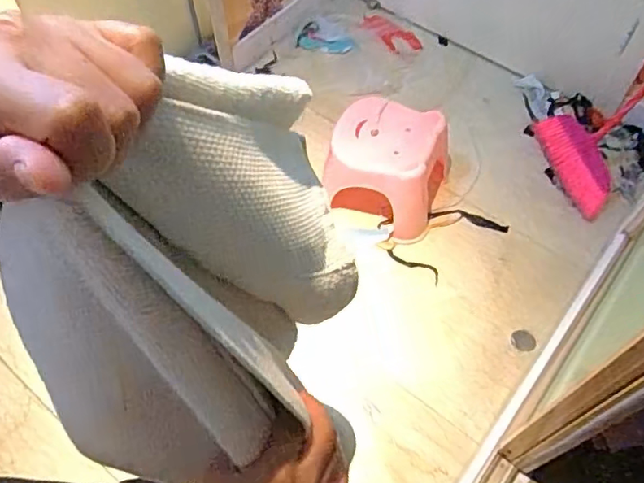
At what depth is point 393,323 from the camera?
1.418 metres

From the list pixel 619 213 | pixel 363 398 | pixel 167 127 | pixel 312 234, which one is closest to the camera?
pixel 167 127

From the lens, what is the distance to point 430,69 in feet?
6.093

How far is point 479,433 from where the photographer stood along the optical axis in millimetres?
1250

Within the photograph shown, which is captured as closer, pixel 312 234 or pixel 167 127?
pixel 167 127

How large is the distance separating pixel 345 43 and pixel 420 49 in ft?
0.901

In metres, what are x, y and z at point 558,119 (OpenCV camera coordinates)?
(0.759, -0.390, 1.774)

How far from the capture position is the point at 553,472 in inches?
43.70

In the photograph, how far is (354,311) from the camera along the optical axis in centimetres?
142.0

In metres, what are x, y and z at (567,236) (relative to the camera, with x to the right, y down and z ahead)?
(0.663, -0.014, 1.489)

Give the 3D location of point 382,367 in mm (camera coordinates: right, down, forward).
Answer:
(150, 311, 1366)

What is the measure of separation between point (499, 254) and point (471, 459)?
1.826 feet

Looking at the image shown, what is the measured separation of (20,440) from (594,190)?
64.56 inches

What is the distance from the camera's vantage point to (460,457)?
1.224m

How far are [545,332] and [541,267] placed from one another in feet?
0.597

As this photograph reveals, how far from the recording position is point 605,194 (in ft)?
5.115

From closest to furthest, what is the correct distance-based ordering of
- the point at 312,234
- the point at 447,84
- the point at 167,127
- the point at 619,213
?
the point at 167,127, the point at 312,234, the point at 619,213, the point at 447,84

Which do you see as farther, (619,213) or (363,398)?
(619,213)

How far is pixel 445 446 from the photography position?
49.05 inches

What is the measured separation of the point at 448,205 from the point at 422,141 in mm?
252

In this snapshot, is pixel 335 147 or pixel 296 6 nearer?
pixel 335 147

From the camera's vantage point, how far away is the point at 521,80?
1895 mm

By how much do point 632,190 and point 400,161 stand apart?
2.443 ft
